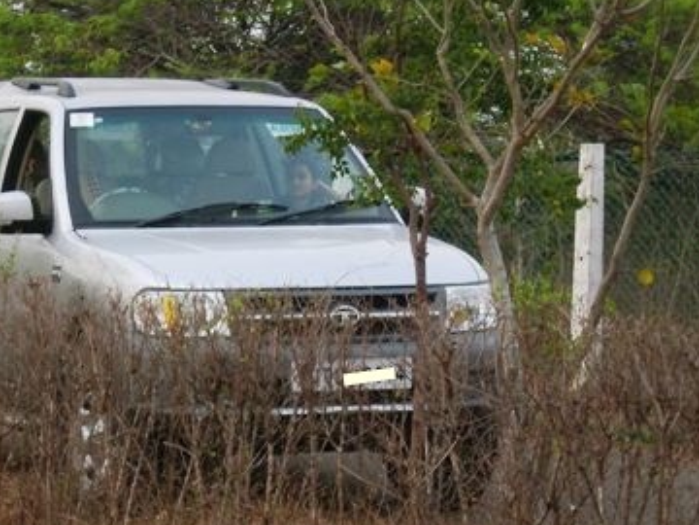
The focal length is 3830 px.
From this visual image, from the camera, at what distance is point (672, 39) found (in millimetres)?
29906

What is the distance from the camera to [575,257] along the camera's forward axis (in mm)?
20821

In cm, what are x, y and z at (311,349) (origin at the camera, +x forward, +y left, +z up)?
(1008, 10, -23)

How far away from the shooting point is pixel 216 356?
33.7ft

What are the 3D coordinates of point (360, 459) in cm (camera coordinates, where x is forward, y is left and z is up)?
(1052, -3, -54)

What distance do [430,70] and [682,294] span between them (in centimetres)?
564

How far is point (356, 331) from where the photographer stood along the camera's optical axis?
37.1ft

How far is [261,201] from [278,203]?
9 cm

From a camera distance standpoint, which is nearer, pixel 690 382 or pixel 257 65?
pixel 690 382

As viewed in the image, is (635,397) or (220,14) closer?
(635,397)

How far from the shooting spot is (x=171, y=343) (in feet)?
34.1

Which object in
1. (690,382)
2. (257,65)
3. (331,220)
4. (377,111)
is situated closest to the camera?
(690,382)

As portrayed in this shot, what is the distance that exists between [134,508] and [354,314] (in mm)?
912

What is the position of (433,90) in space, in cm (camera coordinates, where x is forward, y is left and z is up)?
(1485, -33, 67)

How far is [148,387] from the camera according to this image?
10436 millimetres

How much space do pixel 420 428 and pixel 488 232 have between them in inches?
168

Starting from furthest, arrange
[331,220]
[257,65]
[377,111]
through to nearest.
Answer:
1. [257,65]
2. [331,220]
3. [377,111]

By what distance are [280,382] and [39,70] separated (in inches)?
848

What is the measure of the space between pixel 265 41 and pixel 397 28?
15.2 metres

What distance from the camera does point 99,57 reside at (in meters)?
29.6

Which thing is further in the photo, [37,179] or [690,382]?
[37,179]

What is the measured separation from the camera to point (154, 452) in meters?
10.5

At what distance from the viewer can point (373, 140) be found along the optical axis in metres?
14.5
